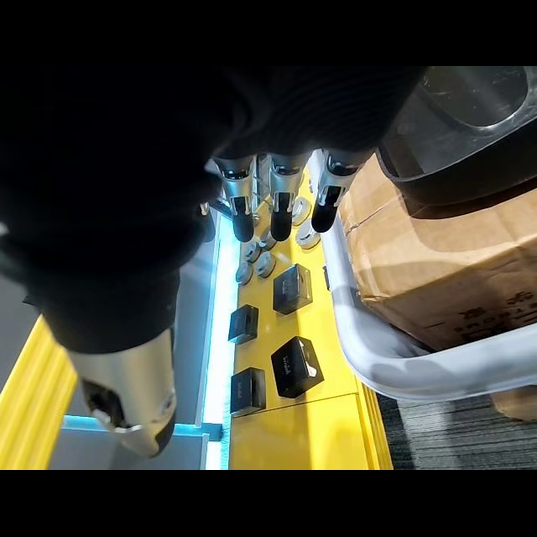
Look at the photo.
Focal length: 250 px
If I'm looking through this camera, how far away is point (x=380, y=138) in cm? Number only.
8
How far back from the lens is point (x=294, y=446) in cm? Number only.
50
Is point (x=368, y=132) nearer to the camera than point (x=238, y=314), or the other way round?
point (x=368, y=132)
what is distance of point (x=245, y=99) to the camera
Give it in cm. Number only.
5
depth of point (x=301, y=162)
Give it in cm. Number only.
12
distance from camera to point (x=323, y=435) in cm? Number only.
48
